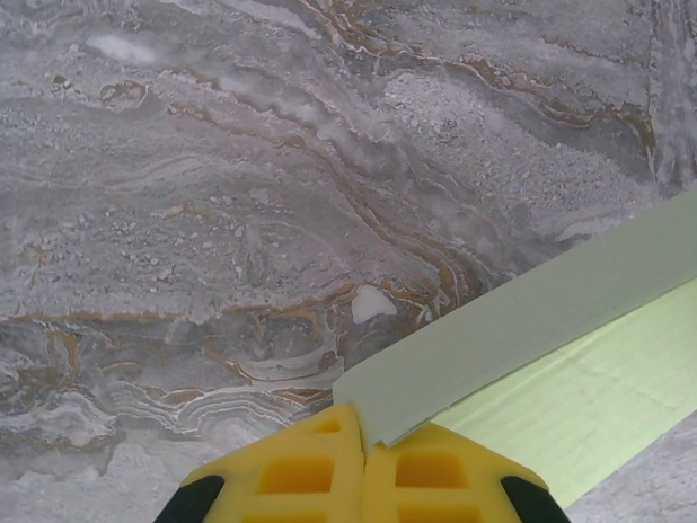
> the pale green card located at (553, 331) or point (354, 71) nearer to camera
The pale green card located at (553, 331).
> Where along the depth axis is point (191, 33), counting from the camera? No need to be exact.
9 in.
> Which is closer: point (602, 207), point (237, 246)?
Point (237, 246).
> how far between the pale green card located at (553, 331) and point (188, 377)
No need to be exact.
6 in.
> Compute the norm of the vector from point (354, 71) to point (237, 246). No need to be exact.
5 in.
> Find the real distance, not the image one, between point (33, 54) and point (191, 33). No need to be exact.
3 in.
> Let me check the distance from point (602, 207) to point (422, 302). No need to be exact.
5 in.
